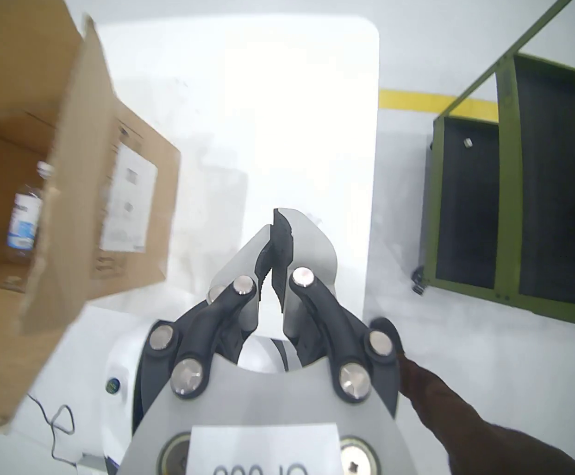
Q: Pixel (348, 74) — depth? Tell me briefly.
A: Pixel (348, 74) is at a depth of 376 millimeters.
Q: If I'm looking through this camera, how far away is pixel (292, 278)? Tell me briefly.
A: Relative to the camera, pixel (292, 278) sits at a depth of 87 millimeters.
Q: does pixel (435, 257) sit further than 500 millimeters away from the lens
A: yes
